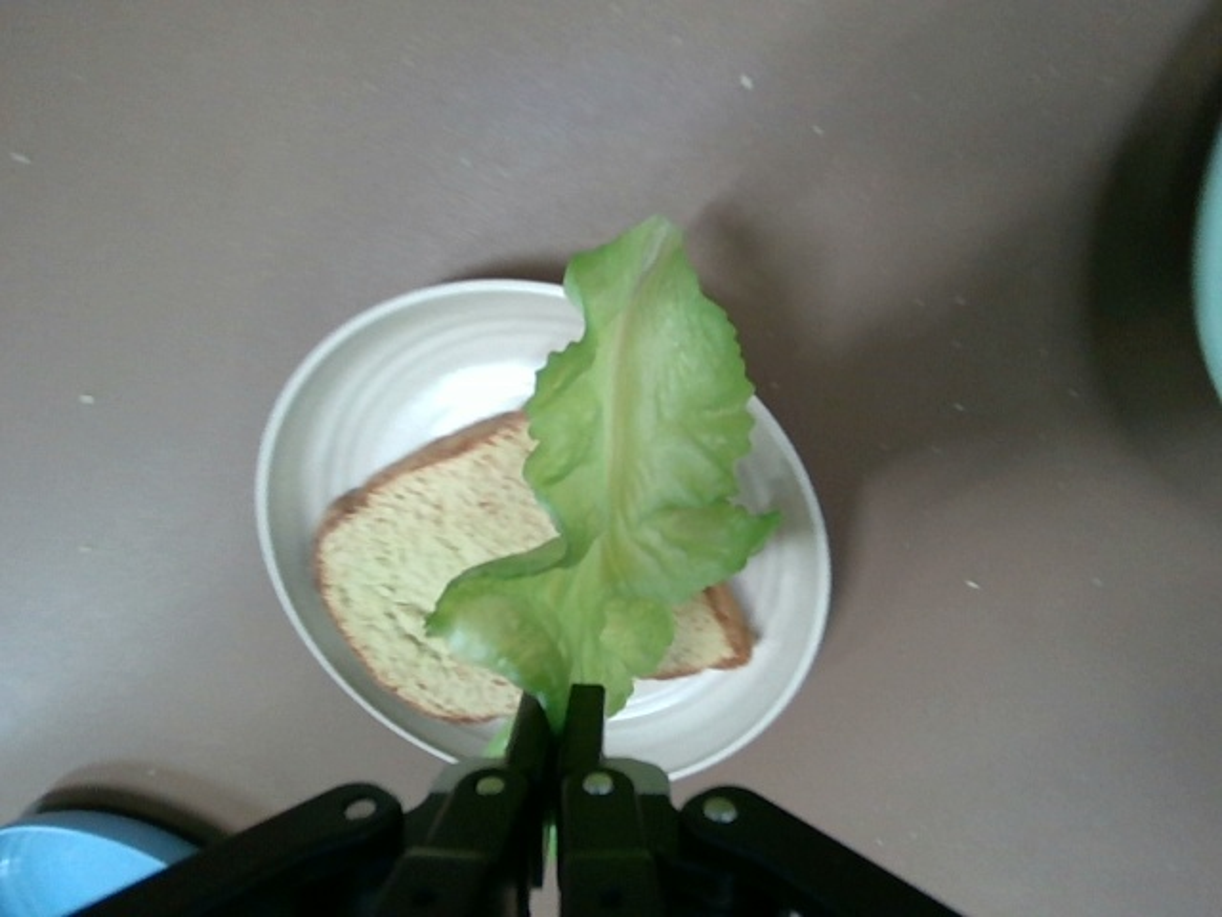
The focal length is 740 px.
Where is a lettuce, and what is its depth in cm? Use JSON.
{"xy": [638, 415], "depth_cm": 14.8}
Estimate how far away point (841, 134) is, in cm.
20.4
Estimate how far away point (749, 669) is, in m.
0.263
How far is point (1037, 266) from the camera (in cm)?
20.6
